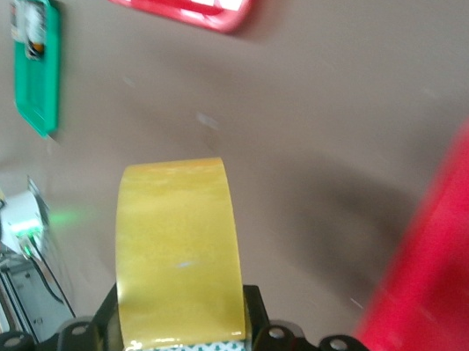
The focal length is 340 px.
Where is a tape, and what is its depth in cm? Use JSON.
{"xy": [177, 253], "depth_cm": 14.0}
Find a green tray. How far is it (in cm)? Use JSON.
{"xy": [36, 77], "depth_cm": 91.5}
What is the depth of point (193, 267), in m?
0.138
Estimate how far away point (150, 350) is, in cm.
13.6
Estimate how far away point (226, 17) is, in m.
0.374
